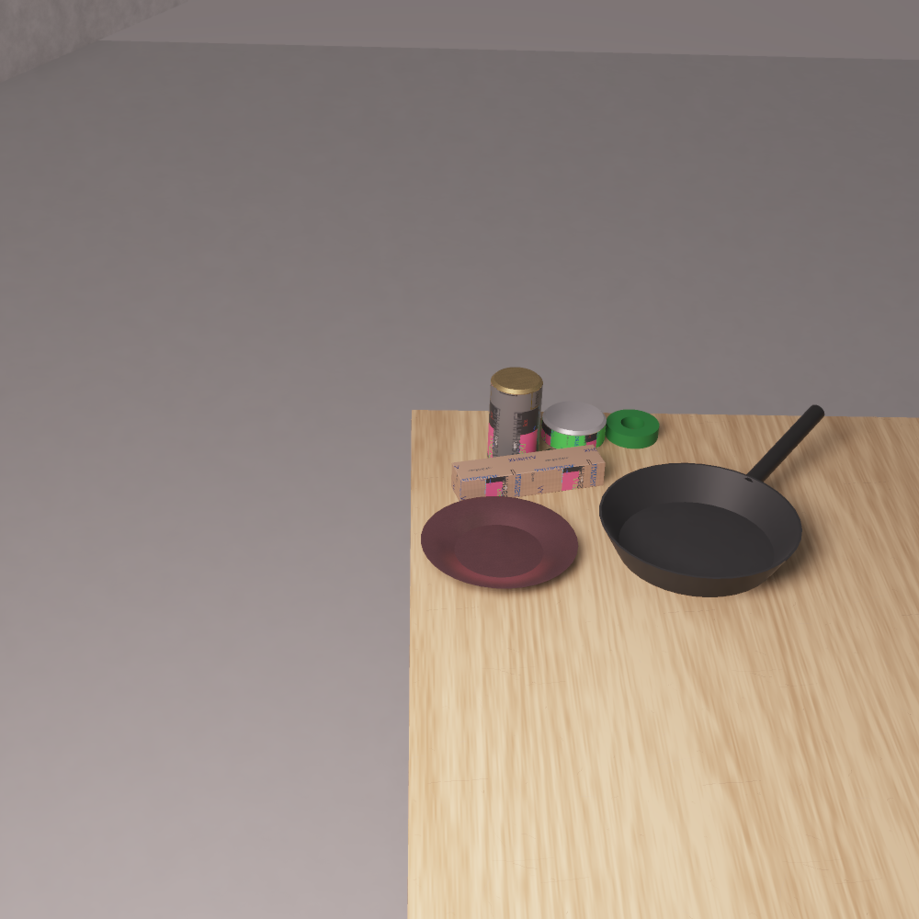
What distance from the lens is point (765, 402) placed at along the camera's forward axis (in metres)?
3.817

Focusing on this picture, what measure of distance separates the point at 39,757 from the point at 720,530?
55.66 inches

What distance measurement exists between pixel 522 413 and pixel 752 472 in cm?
29.5

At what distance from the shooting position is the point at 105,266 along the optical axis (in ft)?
14.264

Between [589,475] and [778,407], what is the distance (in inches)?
77.87

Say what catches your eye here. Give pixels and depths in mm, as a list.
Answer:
- plate (499,542): 1828 mm
- pan (706,522): 1877 mm

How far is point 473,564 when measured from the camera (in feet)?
5.870

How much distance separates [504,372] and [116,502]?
1.654 m

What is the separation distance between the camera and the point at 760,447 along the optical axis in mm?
2037

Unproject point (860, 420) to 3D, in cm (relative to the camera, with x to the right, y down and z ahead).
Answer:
(55.3, -5.4, 210.3)

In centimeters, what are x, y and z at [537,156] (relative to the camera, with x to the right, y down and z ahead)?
(26.2, -102.3, 516.1)

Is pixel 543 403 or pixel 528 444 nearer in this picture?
pixel 528 444

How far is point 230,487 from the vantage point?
3.425 m

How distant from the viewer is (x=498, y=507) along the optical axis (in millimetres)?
1873

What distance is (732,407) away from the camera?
379.3cm

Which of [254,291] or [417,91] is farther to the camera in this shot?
[417,91]

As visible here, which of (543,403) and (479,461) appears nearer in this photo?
(479,461)

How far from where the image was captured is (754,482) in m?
1.886
